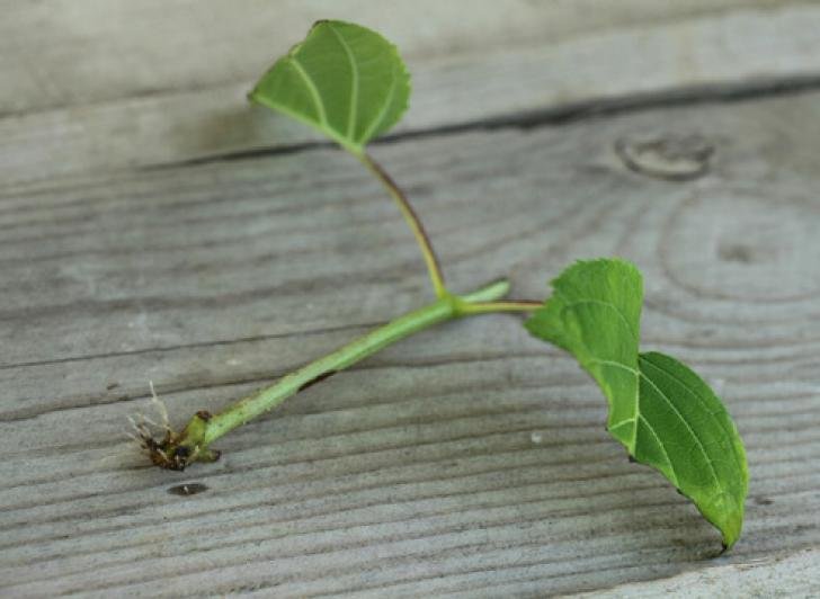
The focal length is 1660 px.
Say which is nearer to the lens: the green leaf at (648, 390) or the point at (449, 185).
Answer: The green leaf at (648, 390) is nearer.
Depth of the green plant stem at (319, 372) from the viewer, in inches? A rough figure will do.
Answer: 13in from the camera.
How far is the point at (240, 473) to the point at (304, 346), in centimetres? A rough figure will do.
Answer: Looks like 4cm.
